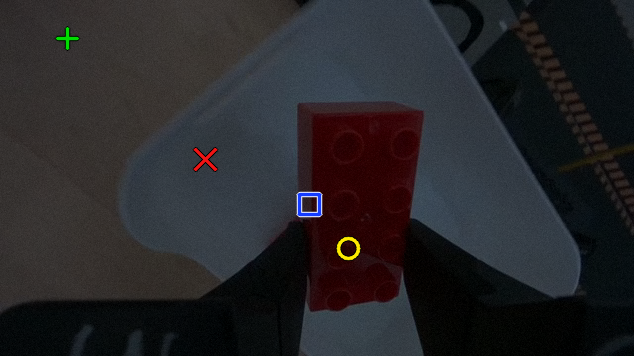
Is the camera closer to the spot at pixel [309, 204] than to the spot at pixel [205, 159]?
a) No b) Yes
b
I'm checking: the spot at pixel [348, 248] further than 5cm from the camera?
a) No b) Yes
b
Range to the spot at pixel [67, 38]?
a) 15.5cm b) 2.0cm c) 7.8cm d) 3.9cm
a
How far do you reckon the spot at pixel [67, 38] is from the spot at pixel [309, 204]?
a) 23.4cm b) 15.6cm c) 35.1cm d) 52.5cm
b
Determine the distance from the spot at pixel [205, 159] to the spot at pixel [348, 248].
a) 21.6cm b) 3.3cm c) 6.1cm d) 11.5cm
d
